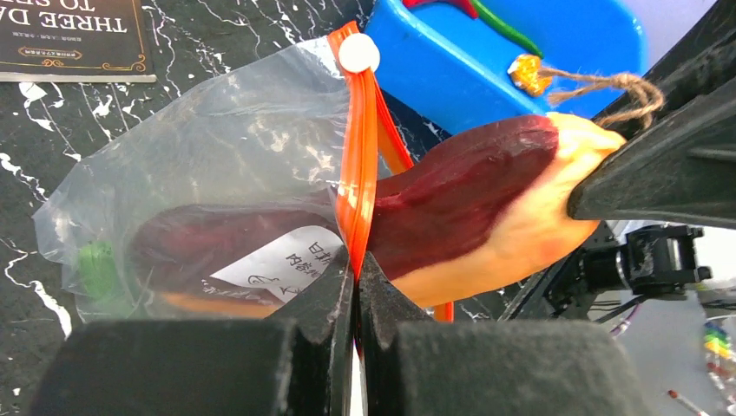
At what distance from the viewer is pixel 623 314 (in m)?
0.56

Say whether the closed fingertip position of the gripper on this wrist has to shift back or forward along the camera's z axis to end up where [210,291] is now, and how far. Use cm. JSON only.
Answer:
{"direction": "forward", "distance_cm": 2.3}

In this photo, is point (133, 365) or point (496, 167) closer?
point (133, 365)

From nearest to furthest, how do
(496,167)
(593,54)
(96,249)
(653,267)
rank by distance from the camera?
(496,167) < (96,249) < (653,267) < (593,54)

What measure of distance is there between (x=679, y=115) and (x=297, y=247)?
0.13m

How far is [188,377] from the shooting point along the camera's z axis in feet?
0.10

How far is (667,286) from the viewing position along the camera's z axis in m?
0.43

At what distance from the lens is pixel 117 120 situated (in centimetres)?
31.7

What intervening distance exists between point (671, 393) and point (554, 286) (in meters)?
0.30

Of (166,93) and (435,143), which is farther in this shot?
(435,143)

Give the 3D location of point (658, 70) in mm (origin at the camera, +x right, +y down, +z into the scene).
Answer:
(98, -47, 122)

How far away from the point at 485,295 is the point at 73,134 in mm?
446

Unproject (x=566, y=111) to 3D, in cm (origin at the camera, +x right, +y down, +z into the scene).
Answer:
(32.0, -15.7, 58.1)

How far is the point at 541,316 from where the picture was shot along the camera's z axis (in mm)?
491

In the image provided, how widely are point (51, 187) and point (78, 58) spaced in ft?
0.36

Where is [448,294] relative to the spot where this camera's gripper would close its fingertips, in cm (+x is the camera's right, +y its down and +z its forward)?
(3.7, 1.5, 0.2)

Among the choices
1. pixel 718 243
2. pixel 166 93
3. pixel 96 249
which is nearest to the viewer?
pixel 96 249

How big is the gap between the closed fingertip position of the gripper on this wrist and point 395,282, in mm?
18

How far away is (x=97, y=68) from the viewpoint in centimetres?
31.1

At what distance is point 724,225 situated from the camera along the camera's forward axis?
12.3cm

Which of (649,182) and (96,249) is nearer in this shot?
(649,182)

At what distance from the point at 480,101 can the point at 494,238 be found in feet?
1.00

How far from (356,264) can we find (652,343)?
2.251 ft

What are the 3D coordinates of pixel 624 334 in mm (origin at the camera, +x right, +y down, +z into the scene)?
(397, 187, 560)

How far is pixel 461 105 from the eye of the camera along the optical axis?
41.7 centimetres

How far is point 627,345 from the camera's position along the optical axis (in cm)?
55.9

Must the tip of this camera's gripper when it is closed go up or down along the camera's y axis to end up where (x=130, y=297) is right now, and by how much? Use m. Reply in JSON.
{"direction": "down", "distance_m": 0.046}
